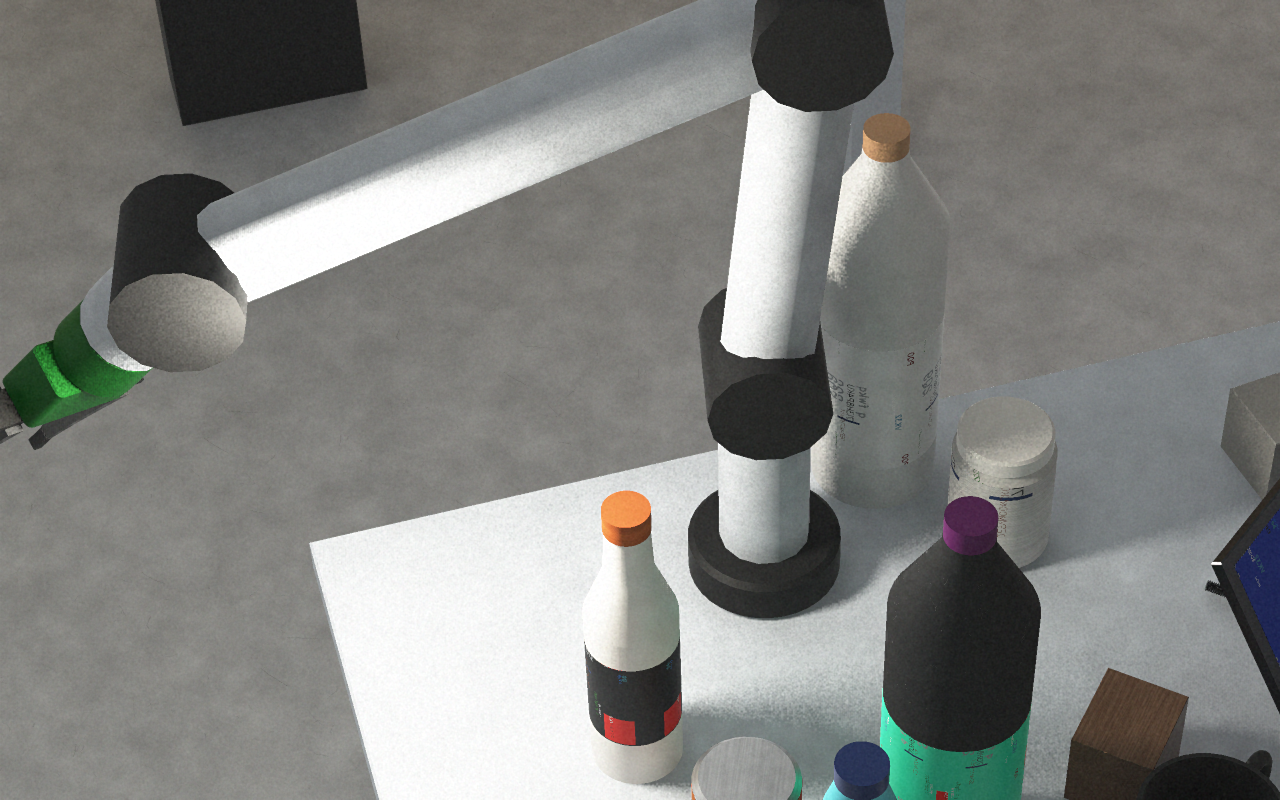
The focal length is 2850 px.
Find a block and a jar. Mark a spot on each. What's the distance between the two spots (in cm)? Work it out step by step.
Block: at (1123, 738), depth ~ 177.9 cm
Jar: at (1008, 470), depth ~ 188.4 cm
Offset in the image plane ~ 17.5 cm
Depth offset = 188.4 - 177.9 = 10.5 cm
Straight-line distance = sqrt(offset in the image plane**2 + depth offset**2) = sqrt(17.5**2 + 10.5**2) = 20.4 cm
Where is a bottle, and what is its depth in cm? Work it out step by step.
Location: (960, 665)
Edge pixels: (885, 645), (1036, 653)
Apparent span = sqrt((1036 - 885)**2 + (653 - 645)**2) = 151 px
Actual span ~ 8.6 cm
Distance from the camera = focal length * actual span / apparent span = 2850 * 8.6 / 151 = 162.3 cm
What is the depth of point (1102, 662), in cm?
190.0
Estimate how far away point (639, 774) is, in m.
1.834
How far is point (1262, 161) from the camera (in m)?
3.519
